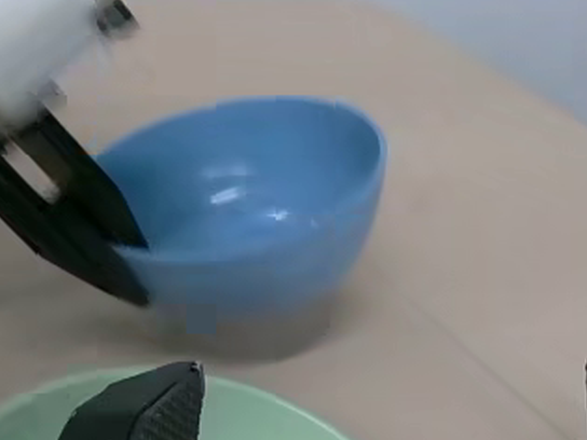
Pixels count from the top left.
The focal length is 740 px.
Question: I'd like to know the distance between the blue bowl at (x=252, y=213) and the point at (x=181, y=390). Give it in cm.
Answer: ~28.7 cm

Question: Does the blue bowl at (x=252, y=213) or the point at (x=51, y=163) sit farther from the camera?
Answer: The blue bowl at (x=252, y=213)

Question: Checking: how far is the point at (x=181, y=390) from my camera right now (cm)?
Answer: ~9.0 cm

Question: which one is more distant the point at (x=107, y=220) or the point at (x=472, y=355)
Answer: The point at (x=472, y=355)

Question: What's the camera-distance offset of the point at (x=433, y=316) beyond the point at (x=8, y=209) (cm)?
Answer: ~12.1 cm

